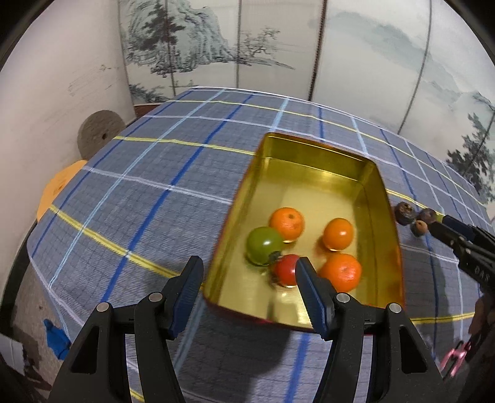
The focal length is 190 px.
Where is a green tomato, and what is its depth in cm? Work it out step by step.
Location: (263, 245)
Opposite edges: (248, 261), (276, 230)
Size in pixels = sqrt((276 - 248)^2 + (261 - 230)^2) = 42 px
True size ≈ 4.0 cm
Depth = focal length * true size / size in pixels = 190 * 4.0 / 42 = 18.1 cm
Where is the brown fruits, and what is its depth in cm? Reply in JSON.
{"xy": [404, 212], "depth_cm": 21.6}
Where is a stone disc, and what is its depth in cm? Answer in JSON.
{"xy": [97, 132], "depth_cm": 102.3}
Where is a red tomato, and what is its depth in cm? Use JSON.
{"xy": [285, 273], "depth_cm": 15.7}
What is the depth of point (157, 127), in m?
0.362
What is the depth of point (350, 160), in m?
0.250
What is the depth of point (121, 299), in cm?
15.0
